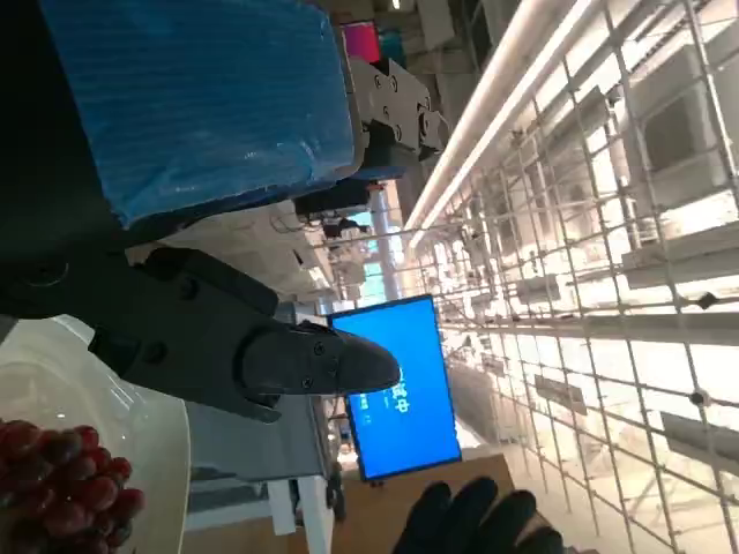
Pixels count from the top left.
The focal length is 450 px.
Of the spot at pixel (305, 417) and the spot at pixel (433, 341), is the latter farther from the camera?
Yes
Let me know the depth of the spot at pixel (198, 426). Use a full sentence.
The distance between the lens and the spot at pixel (198, 426) is 118.4 cm.
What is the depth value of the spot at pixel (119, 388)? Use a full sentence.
The spot at pixel (119, 388) lies at roughly 38.0 cm from the camera.
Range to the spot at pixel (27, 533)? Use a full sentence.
From the look of it, the spot at pixel (27, 533) is 26.0 cm from the camera.
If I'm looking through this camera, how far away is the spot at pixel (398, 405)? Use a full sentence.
The spot at pixel (398, 405) appears at a camera distance of 164.5 cm.
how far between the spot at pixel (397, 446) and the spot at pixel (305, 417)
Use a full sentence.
Between the spot at pixel (397, 446) and the spot at pixel (305, 417), the distance is 60.8 cm.
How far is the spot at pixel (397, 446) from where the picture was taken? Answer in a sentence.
The distance from the camera to the spot at pixel (397, 446) comes out to 166.1 cm.
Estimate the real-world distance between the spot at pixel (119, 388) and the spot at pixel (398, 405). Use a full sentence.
As the crow flies, the spot at pixel (119, 388) to the spot at pixel (398, 405) is 135.5 cm.
